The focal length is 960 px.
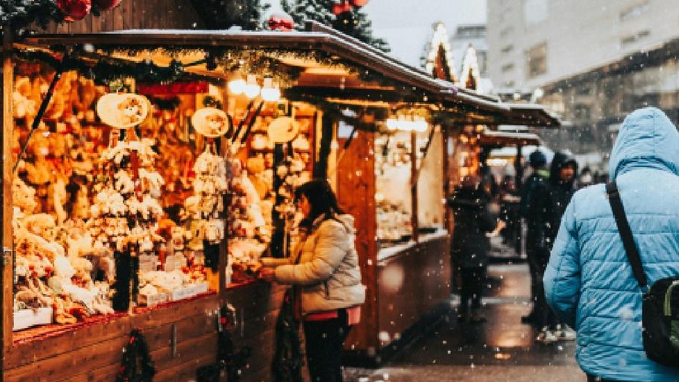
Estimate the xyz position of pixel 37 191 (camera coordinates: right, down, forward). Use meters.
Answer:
(-2.42, 0.00, 7.66)

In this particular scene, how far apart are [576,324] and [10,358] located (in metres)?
2.87

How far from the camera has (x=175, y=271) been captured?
23.9 ft

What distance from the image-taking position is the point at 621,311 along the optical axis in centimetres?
437

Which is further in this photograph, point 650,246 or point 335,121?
point 335,121

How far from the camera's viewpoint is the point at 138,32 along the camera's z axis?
5.43 metres

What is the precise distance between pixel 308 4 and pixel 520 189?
19999mm

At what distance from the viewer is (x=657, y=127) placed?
455cm

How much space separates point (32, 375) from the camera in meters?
5.12

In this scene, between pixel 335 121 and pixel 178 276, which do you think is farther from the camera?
pixel 335 121

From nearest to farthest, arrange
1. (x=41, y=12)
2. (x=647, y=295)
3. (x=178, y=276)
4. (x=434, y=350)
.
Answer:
(x=647, y=295), (x=41, y=12), (x=178, y=276), (x=434, y=350)

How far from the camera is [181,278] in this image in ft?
23.4

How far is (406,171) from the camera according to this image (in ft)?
52.5

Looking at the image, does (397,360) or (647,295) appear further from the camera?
(397,360)

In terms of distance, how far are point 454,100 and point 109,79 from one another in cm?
463

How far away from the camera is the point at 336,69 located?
7150 millimetres

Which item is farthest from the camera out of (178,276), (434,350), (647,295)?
(434,350)

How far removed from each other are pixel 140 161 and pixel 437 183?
11745 millimetres

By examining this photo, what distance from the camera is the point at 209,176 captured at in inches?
297

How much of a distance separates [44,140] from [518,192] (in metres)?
24.0

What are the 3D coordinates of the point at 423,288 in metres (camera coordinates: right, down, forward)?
(1.20, 1.39, 13.80)

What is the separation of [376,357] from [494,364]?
1.36m

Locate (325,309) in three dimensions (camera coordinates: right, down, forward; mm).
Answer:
(-109, 915, 7457)
